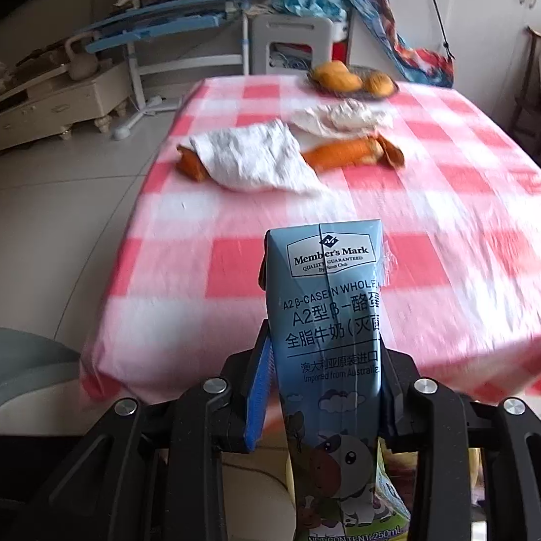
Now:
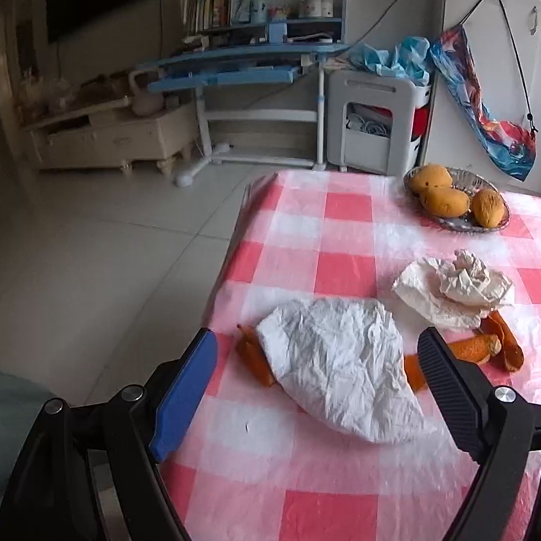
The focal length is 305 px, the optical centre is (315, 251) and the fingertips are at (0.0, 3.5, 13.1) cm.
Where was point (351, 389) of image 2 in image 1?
[257, 158]
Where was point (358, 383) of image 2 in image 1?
[262, 155]
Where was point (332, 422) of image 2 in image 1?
[244, 179]
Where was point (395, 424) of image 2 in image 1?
[291, 174]
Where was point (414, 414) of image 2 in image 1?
[306, 170]
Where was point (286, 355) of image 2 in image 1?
[211, 150]
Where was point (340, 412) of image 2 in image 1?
[249, 170]
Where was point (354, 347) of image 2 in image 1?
[259, 139]
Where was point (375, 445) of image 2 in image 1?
[279, 197]
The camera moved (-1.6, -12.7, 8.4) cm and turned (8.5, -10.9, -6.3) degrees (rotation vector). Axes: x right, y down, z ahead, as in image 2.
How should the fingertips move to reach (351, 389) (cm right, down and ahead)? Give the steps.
Match in image 1: (257, 158)
Lens distortion: too large to triangulate
Depth ~ 17.1 cm
Right of the camera ~ 2.2 cm
Down from the camera ~ 8.4 cm
Offset = (right, down, depth) - fingertips = (2.2, 8.4, 17.1) - (0.0, 3.5, 13.1) = (2.2, 4.9, 4.0) cm
Between the fingers? no
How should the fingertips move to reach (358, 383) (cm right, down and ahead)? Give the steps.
Match in image 1: (262, 155)
Lens distortion: too large to triangulate
Depth ~ 17.4 cm
Right of the camera ~ 2.7 cm
Down from the camera ~ 8.2 cm
Offset = (right, down, depth) - fingertips = (2.7, 8.2, 17.4) - (0.0, 3.5, 13.1) = (2.7, 4.7, 4.3) cm
Between the fingers? no
